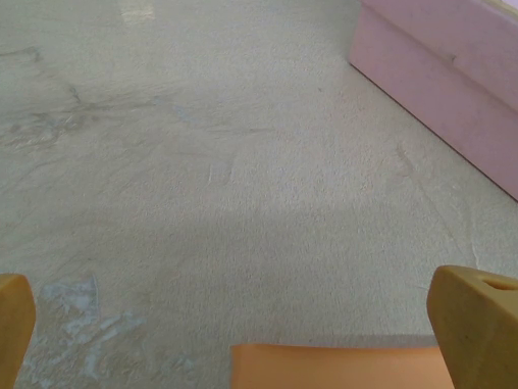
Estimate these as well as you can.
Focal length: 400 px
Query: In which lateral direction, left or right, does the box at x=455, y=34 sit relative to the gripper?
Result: Right
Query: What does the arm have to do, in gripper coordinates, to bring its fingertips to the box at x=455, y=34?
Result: 9.4cm right / 4.1cm up / 9.6cm forward
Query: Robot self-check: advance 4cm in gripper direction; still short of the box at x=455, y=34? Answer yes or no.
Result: Yes
